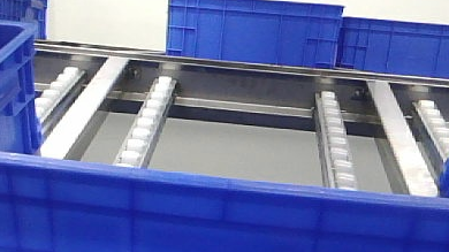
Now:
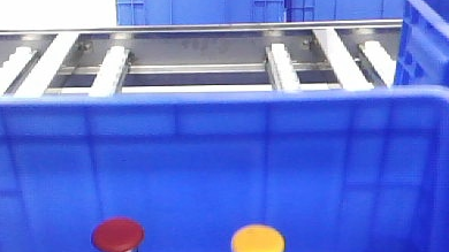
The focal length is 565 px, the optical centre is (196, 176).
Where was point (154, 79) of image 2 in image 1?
[198, 113]
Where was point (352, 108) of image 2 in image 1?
[414, 217]
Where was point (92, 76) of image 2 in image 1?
[137, 103]
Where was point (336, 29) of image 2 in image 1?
[391, 83]
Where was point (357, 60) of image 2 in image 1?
[408, 117]
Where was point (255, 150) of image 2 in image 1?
[303, 245]
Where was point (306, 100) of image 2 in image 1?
[366, 202]
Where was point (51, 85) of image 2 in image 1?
[95, 115]
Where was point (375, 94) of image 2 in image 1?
[441, 206]
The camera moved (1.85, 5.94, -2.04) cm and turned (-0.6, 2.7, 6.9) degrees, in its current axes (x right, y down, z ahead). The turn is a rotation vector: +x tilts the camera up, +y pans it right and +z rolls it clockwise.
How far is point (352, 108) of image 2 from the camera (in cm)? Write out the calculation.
Match in image 1: (414, 217)
Lens distortion: small
Without the rotation = (414, 217) rotated by (0.6, -2.7, -6.9) degrees = (387, 186)
Parallax in y = 186 − 108 = 78 px
Pixels from centre = 186 − 176 = 10 px
Depth = (focal length × move down − pixels from centre × move ahead) / parallax = (565 × 5.94 − 10 × (-2.04)) / 78 = (3356.1 − (-20.4)) / 78 = 3376.5 / 78 = 43.3 cm
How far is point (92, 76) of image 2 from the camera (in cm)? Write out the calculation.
Match in image 1: (137, 103)
Lens distortion: small
Without the rotation = (137, 103) rotated by (0.6, -2.7, -6.9) degrees = (101, 106)
Parallax in y = 106 − 76 = 30 px
Pixels from centre = 106 − 176 = -70 px
Depth = (focal length × move down − pixels from centre × move ahead) / parallax = (565 × 5.94 − (-70) × (-2.04)) / 30 = (3356.1 − 142.8) / 30 = 3213.3 / 30 = 107.1 cm
